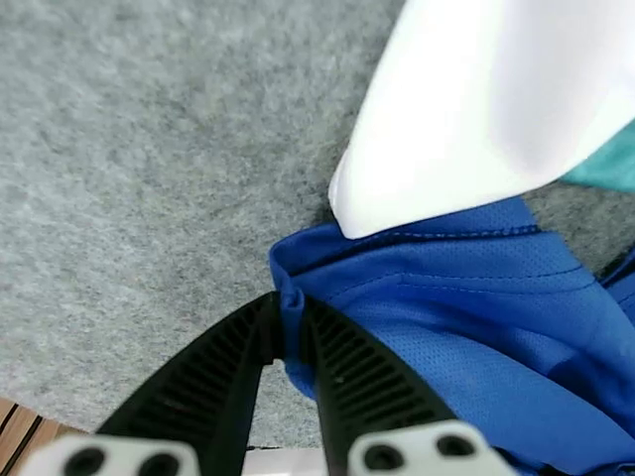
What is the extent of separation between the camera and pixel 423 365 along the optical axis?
0.479ft

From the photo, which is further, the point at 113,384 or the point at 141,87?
the point at 113,384

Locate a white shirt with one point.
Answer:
(486, 110)

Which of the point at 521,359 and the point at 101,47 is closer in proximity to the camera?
the point at 101,47

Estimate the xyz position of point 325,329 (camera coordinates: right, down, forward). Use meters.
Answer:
(0.005, 0.024, 0.114)

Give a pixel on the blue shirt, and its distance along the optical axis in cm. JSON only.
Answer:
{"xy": [475, 308], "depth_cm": 14.8}

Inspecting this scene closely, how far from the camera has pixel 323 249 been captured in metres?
0.14

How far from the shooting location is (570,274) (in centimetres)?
13.8

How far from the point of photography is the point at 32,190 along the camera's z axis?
132 millimetres

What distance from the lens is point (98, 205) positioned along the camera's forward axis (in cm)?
13.6

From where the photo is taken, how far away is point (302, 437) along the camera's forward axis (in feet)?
0.74

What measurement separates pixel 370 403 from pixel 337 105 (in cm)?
7.3

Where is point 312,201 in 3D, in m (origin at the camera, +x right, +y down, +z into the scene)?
(0.002, -0.009, 0.138)

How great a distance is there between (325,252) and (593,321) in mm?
88

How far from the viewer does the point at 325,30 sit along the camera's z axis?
0.350ft

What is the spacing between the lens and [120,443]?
74mm

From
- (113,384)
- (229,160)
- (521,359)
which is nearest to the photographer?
(229,160)

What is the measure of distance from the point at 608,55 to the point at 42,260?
6.51 inches
